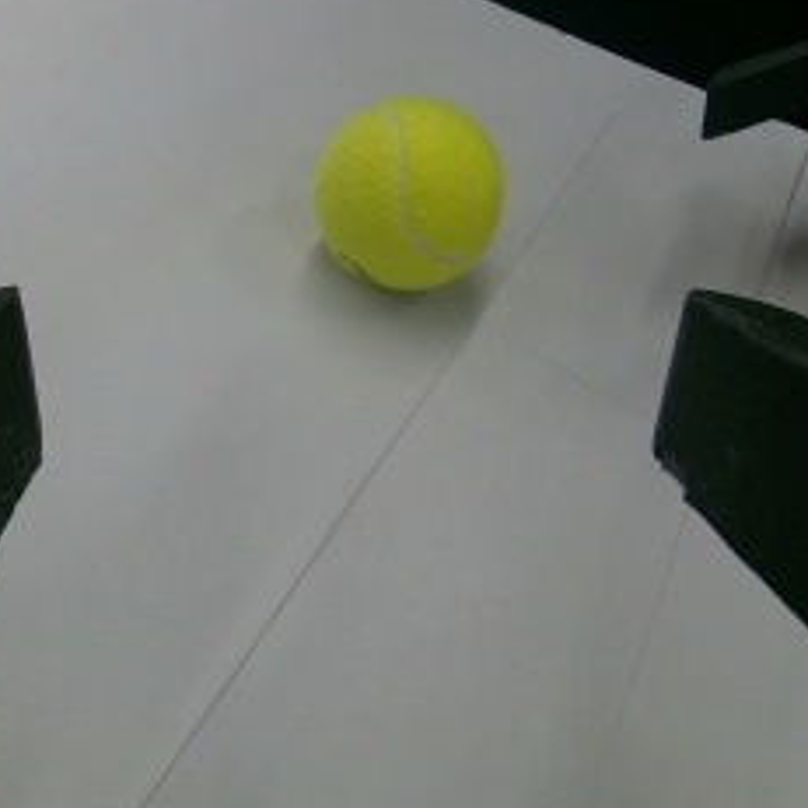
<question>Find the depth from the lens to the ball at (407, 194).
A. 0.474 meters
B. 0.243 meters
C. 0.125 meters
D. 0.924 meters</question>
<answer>B</answer>
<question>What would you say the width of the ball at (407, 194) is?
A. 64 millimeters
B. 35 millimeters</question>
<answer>A</answer>
